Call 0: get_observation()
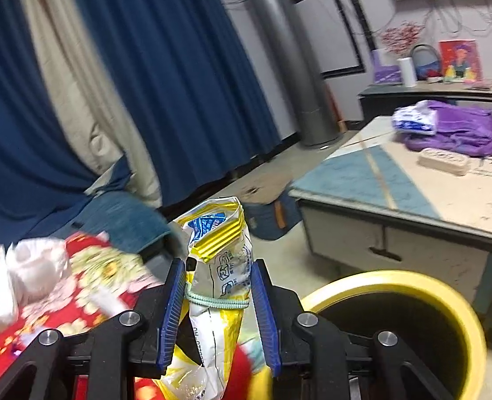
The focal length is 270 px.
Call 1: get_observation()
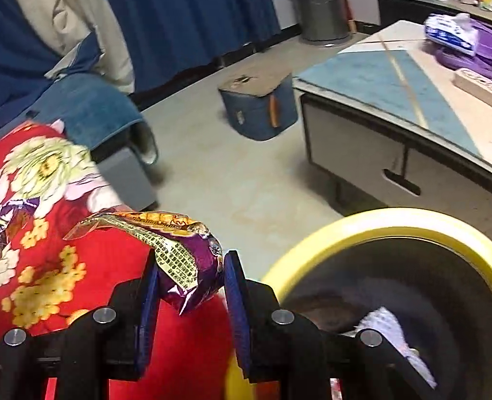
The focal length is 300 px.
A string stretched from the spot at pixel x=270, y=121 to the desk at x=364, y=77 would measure 0.61 meters.
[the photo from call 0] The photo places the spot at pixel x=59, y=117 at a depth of 1.33 meters.
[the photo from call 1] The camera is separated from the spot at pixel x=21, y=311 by 0.18 meters.
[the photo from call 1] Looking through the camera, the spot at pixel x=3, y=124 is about 1.07 meters away.
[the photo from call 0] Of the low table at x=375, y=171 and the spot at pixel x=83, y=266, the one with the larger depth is the low table at x=375, y=171.
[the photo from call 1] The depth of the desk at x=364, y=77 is 0.63 meters.
